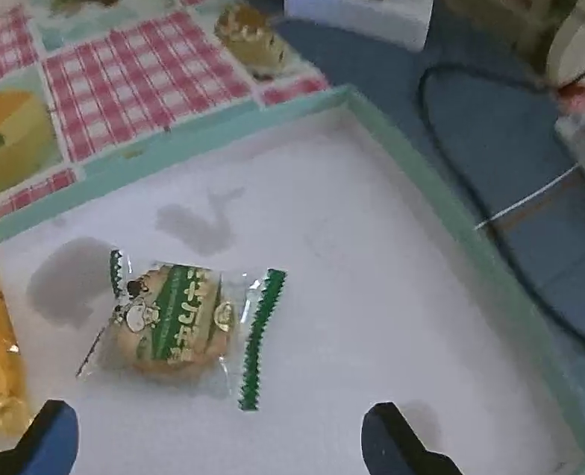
Q1. How far is the spot at pixel (346, 375) from where the picture was taken?
A1. about 19.6 centimeters

Q2. Depth of the spot at pixel (369, 47) minus depth of the spot at pixel (362, 359)?
A2. about 12.7 centimeters

Q3. Is the spot at pixel (374, 15) at less than 17 centimeters from the camera?
A3. no

Q4. camera to the spot at pixel (482, 99) longer than camera to the spot at pixel (571, 311)?
A4. yes

Q5. What is the depth value of the spot at pixel (404, 347)?
A5. about 20.4 centimeters

Q6. Distance of the spot at pixel (571, 311) relative to the spot at pixel (404, 347)?
A6. about 11.0 centimeters

